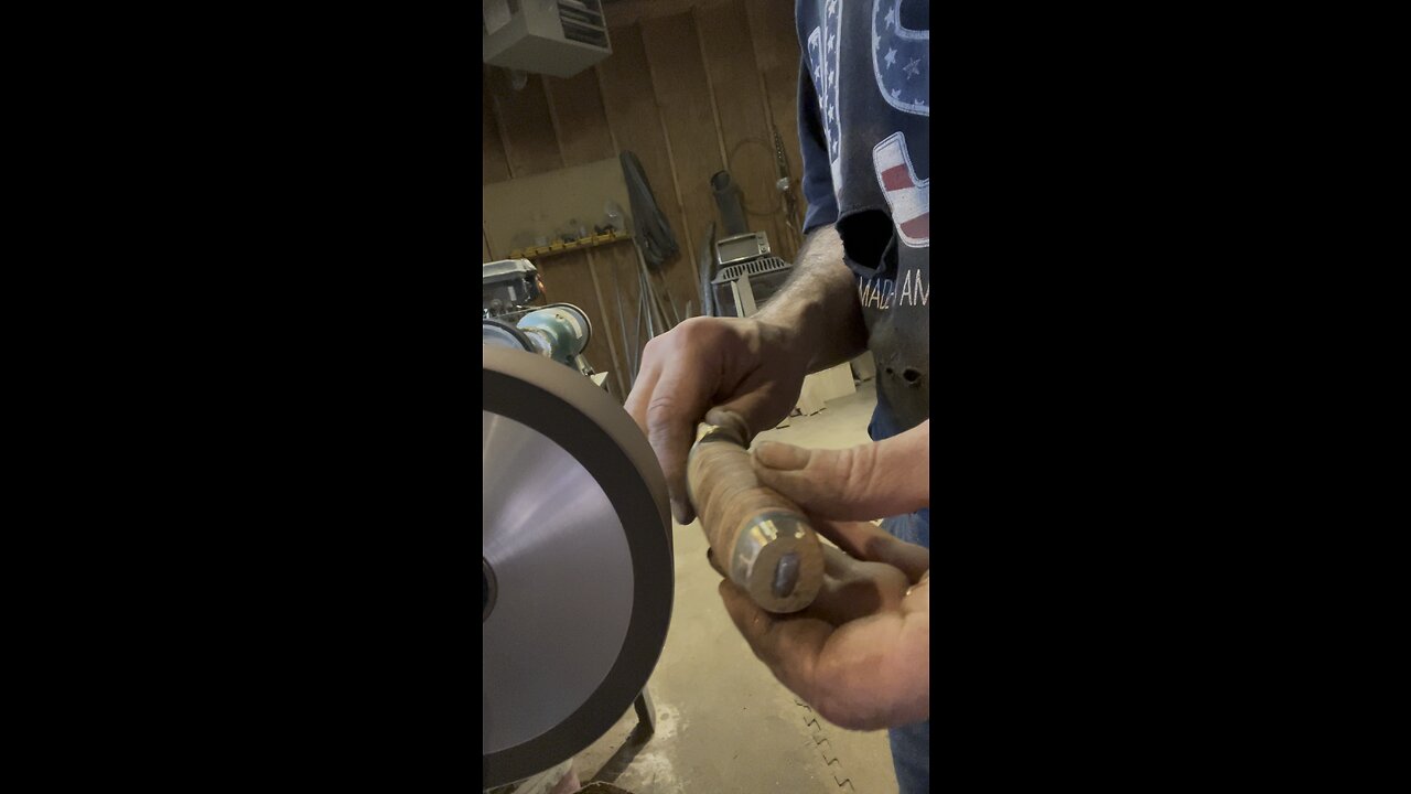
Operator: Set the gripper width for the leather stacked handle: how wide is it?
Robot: 4.3 centimeters.
